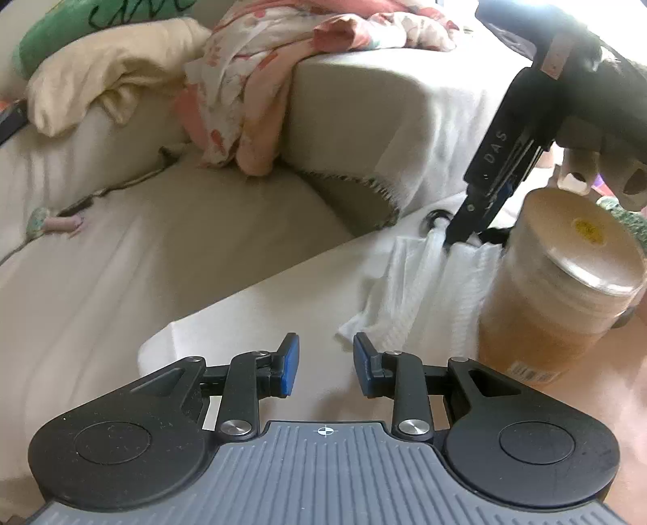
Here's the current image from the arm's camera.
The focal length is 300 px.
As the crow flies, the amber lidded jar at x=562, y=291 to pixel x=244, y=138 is 46.0cm.
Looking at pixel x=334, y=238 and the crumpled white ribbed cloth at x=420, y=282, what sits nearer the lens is the crumpled white ribbed cloth at x=420, y=282.
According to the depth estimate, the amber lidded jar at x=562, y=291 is 9.1cm from the camera.
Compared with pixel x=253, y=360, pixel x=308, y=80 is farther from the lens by 23.9cm.
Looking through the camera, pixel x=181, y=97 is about 51.7cm away.
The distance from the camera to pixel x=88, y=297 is 32.1cm.
